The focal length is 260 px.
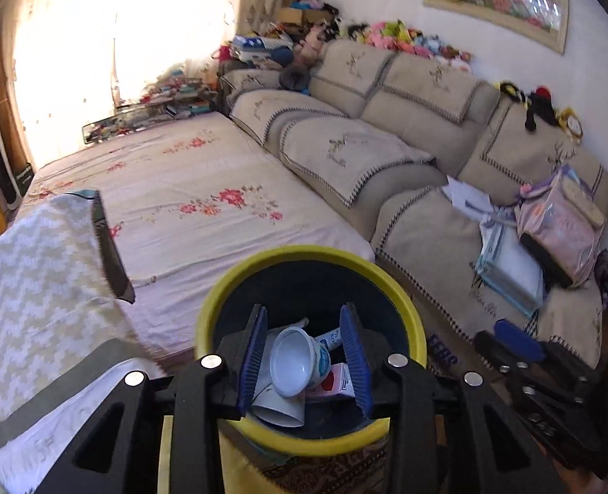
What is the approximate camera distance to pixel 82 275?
18.1cm

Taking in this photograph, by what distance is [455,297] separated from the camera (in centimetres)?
68.7

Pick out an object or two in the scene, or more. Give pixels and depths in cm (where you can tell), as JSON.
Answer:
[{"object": "beige sofa", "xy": [429, 150], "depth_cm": 115.8}, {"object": "white paper cup", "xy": [298, 362]}, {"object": "pink backpack", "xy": [564, 221]}, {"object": "floral sheet", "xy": [202, 200], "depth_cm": 110.4}]

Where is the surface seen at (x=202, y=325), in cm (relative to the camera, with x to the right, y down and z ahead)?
(-9.6, 7.4, 22.5)

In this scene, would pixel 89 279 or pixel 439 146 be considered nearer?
pixel 89 279

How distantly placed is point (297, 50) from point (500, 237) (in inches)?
81.73

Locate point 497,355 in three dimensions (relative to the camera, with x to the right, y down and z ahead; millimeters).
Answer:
(137, 76, 133)

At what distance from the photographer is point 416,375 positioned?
69mm

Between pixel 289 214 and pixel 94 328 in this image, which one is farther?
pixel 289 214

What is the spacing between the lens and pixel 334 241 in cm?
101.7

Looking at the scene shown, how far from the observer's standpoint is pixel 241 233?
988 mm

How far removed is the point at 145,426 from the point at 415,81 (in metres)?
1.639

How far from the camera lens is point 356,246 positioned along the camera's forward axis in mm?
1012

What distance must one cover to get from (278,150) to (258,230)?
1.947ft

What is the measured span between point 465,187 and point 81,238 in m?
1.215

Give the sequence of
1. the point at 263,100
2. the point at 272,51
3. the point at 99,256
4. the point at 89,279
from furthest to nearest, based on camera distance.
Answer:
the point at 272,51
the point at 263,100
the point at 99,256
the point at 89,279

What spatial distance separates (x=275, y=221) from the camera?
3.472ft

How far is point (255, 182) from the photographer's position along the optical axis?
1.256 meters
